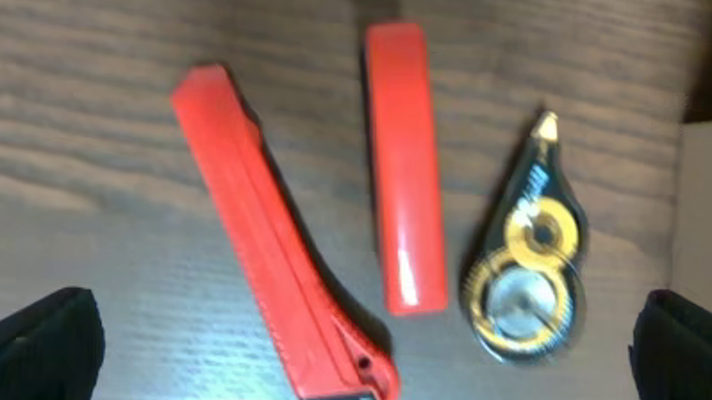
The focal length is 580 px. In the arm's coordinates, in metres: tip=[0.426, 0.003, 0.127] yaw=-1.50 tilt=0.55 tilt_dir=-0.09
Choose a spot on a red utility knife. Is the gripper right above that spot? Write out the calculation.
Red utility knife: at (341, 372)
Spot straight below the gripper: (325, 232)
Gap right in the picture ≈ 0.007 m
Gap up in the picture ≈ -0.050 m
Picture right, in the arm's axes = (cos(yaw), sin(yaw)) = (cos(-1.50), sin(-1.50)) = (0.071, -0.997)
Picture up, in the arm's axes = (-sin(yaw), cos(yaw)) = (0.997, 0.071)
Move = gap right · picture right + gap up · picture up = 0.007 · (0.071, -0.997) + (-0.050) · (0.997, 0.071) = (-0.049, -0.011) m
New position = tip + move = (0.426, 0.003) + (-0.049, -0.011) = (0.377, -0.008) m
Distance to move = √((-0.049)² + (-0.011)²) = 0.050 m
Lined up (within 0.02 m)? 0.050 ≥ 0.02, so no
